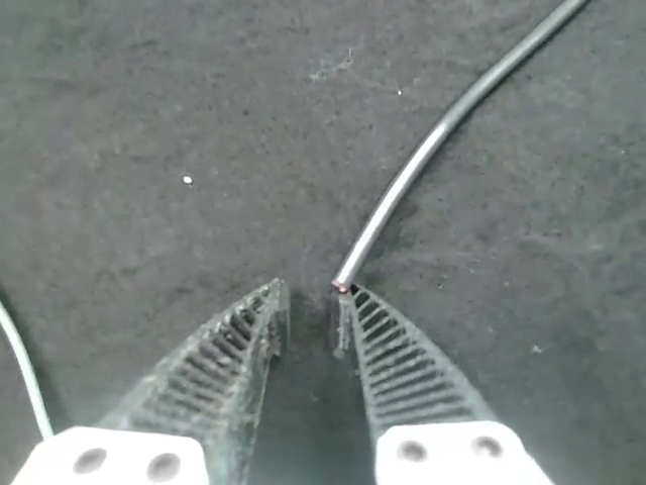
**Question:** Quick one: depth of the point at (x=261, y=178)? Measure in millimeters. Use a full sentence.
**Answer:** The camera sees the point at (x=261, y=178) at a depth of 130 mm.

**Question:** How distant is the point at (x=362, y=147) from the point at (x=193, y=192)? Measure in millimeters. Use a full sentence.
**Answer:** In the real scene, the point at (x=193, y=192) and the point at (x=362, y=147) are separated by 50 mm, point to point.

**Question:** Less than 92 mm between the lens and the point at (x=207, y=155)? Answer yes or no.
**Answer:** no

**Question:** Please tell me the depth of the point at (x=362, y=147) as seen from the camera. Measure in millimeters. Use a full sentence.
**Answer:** The point at (x=362, y=147) lies at roughly 130 mm from the camera.

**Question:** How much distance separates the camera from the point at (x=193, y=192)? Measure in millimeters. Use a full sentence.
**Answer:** Looking through the camera, the point at (x=193, y=192) is about 130 mm away.

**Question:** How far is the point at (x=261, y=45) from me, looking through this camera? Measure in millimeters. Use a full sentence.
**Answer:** The point at (x=261, y=45) appears at a camera distance of 136 mm.

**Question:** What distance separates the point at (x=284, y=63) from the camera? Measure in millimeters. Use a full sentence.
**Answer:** The point at (x=284, y=63) lies at roughly 135 mm from the camera.

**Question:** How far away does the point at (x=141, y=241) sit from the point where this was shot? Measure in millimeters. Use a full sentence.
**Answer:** Looking through the camera, the point at (x=141, y=241) is about 128 mm away.

